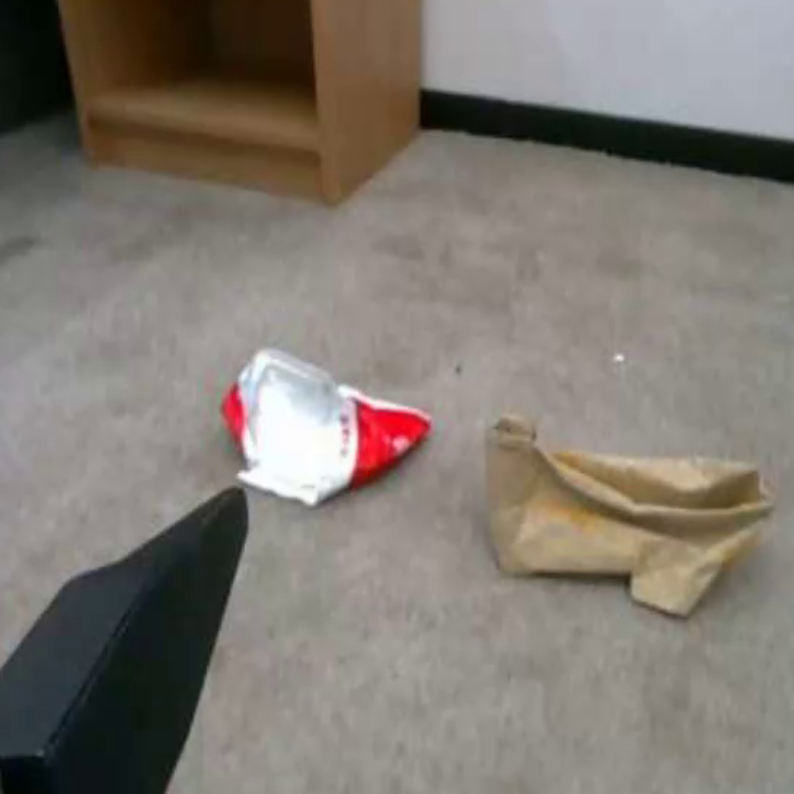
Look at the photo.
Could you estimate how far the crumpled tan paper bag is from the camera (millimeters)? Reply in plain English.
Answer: 472 mm from the camera.
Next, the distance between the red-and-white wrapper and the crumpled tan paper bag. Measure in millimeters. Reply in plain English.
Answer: It comes to 225 mm.
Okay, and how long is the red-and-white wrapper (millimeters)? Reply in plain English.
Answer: Estimated 135 mm.
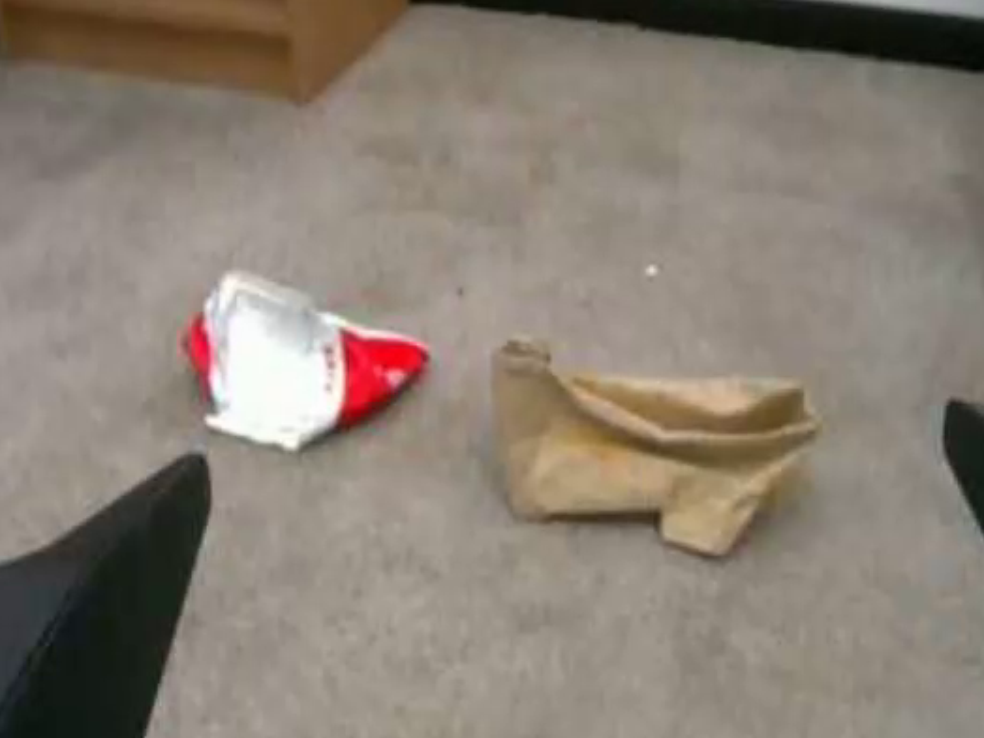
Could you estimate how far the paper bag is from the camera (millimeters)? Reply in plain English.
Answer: 532 mm from the camera.
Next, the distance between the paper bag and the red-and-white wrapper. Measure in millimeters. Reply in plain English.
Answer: It comes to 230 mm.
